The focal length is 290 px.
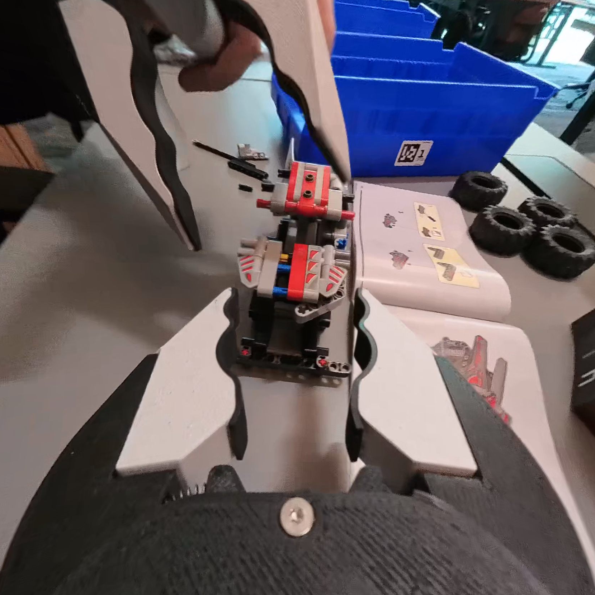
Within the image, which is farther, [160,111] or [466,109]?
[466,109]

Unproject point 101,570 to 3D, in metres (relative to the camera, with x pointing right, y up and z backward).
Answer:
(-0.030, -0.041, -0.041)

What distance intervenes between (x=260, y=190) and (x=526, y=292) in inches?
11.31

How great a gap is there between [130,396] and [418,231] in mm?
308

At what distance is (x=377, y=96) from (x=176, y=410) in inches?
13.52

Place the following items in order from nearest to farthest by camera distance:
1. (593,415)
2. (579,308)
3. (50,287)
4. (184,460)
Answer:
(184,460) → (593,415) → (50,287) → (579,308)

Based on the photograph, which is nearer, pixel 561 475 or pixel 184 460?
pixel 184 460

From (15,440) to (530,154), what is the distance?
2.288 feet

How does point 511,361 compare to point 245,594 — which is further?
point 511,361

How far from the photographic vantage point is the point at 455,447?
6.3 centimetres

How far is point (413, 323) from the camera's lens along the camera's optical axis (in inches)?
8.46

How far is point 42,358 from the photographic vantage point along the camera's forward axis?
182 millimetres

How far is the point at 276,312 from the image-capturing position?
159 millimetres

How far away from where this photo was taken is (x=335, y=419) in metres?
0.175

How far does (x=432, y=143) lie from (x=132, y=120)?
347 mm

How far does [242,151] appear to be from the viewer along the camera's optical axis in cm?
37.2

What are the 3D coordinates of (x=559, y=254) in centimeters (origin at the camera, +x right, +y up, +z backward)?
(24.2, 3.9, -27.2)

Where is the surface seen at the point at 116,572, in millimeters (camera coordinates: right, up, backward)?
(-27, -41, -40)

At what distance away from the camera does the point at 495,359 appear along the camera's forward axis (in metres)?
0.199

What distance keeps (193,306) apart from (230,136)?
12.04 inches

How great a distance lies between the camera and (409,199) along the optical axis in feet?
1.158

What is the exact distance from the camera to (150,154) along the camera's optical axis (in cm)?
13.0

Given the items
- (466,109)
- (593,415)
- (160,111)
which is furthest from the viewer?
(466,109)
